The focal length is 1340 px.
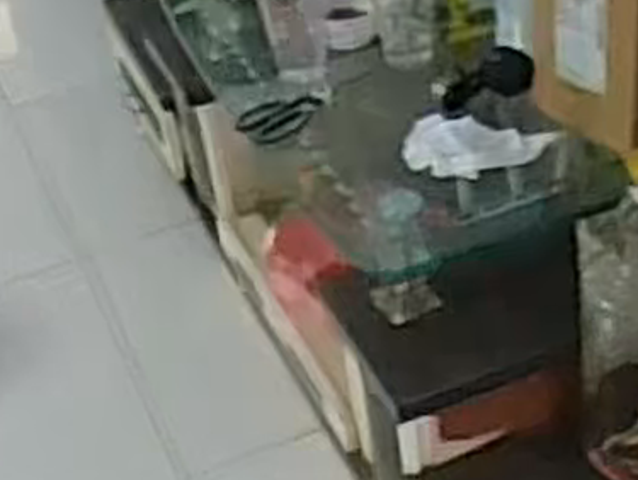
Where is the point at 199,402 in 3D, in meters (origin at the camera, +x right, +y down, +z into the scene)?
(-0.249, 0.339, 2.789)

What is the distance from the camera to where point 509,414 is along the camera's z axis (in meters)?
1.602

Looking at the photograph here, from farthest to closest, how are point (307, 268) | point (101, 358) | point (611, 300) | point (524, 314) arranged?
point (101, 358) > point (307, 268) > point (524, 314) > point (611, 300)

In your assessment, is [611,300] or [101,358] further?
[101,358]

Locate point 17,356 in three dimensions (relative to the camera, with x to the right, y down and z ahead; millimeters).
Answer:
(-473, 183, 2093)

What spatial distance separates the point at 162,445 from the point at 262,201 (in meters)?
0.395

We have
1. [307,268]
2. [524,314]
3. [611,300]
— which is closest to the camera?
[611,300]

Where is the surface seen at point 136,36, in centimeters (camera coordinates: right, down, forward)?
(-30.9, -34.5, 226.9)

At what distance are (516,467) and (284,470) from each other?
32.5 cm

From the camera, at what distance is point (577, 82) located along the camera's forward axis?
144.1cm

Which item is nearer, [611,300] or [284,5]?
[611,300]

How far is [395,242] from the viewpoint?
1450 millimetres

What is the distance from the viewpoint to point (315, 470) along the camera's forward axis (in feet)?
5.776

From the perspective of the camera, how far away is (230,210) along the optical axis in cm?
207.2

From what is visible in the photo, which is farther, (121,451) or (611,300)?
(121,451)

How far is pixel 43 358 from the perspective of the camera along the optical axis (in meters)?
2.083

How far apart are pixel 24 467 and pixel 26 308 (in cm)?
32.7

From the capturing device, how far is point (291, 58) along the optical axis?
1668 millimetres

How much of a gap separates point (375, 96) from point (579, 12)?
0.610 metres

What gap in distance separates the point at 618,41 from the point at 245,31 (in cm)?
71.4

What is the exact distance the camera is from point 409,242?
1.463 m

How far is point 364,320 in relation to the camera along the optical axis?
1.512 meters

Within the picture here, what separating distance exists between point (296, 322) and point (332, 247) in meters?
0.129
